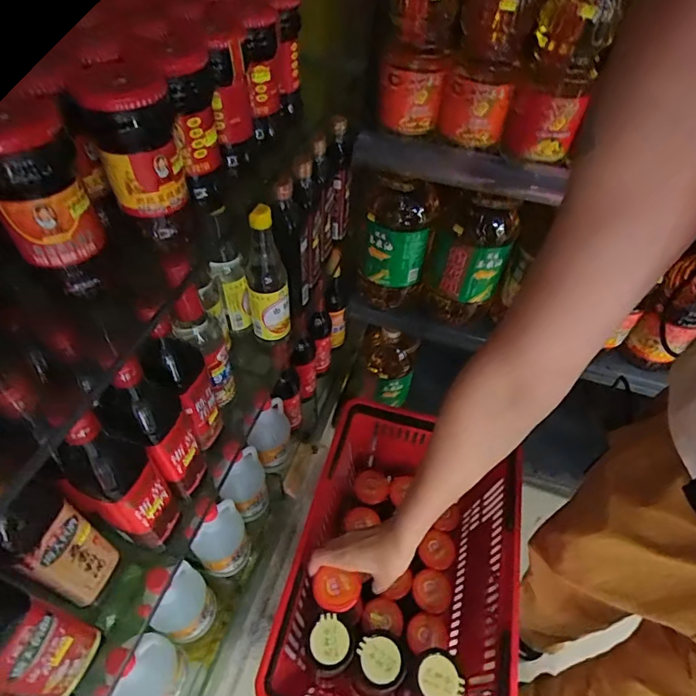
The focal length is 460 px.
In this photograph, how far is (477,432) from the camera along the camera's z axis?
1.408ft

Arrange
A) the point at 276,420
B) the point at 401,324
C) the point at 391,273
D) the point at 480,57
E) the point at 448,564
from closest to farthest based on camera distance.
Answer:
the point at 480,57 < the point at 448,564 < the point at 276,420 < the point at 391,273 < the point at 401,324

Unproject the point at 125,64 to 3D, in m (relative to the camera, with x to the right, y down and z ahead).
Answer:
(-0.166, -0.212, 0.340)

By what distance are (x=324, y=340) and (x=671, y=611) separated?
2.393 ft

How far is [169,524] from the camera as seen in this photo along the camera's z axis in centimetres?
53.2

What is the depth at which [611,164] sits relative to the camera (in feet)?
0.821

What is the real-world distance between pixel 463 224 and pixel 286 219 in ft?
1.349

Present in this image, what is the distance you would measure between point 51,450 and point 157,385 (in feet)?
0.346

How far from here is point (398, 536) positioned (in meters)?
0.551

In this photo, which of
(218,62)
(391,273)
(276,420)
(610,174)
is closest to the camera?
(610,174)

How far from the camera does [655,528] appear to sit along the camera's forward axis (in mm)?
484

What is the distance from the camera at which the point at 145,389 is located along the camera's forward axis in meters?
0.443

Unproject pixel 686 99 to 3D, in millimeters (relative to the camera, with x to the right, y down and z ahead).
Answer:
(149, -109, 200)

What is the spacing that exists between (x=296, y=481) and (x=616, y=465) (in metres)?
0.692

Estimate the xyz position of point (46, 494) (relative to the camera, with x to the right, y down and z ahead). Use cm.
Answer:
(-26.5, 12.9, 40.0)

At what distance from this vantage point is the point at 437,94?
710 millimetres

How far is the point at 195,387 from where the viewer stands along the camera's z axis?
0.515 metres

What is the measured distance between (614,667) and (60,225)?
940mm

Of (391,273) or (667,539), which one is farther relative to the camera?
(391,273)

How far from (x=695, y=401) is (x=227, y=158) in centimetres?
52.4

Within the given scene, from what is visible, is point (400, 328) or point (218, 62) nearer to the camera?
point (218, 62)

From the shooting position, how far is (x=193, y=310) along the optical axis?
0.520 metres

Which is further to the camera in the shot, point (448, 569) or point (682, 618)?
point (448, 569)
